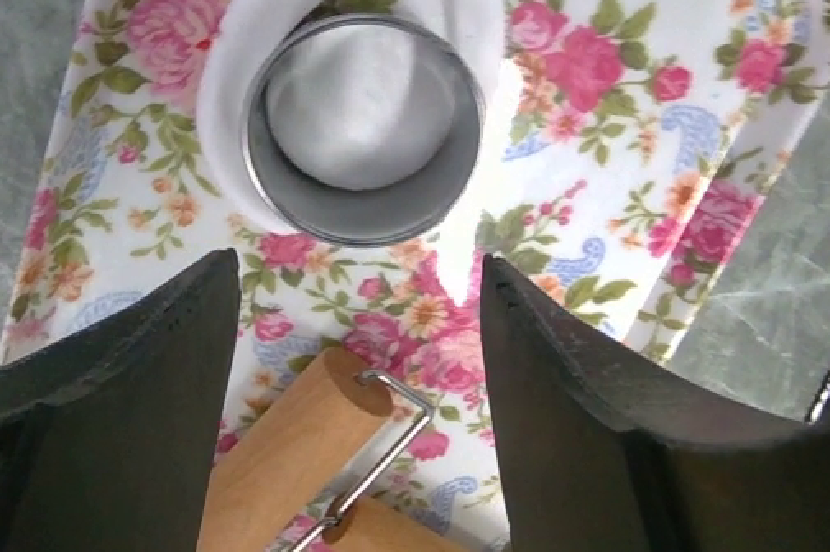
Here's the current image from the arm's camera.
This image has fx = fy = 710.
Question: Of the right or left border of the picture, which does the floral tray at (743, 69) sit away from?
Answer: left

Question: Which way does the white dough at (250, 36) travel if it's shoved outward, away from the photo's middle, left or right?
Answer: left

